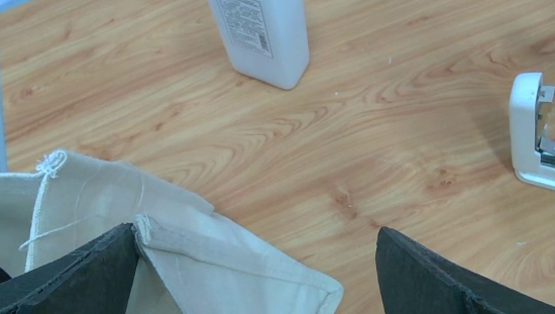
The camera sees the surface at column 295, row 79 at a depth of 0.444 metres.
The surface at column 264, row 90 lies at a distance from the surface at column 290, row 152 of about 0.078 metres.
Looking through the camera, the surface at column 290, row 152 is about 0.425 metres away.
The surface at column 264, row 90 is at a depth of 0.460 metres.
The direct distance between the surface at column 226, row 70 and the surface at column 314, row 41 works out to 0.099 metres.
The depth of the surface at column 141, row 55 is 0.506 metres.
The depth of the surface at column 314, row 41 is 0.477 metres.
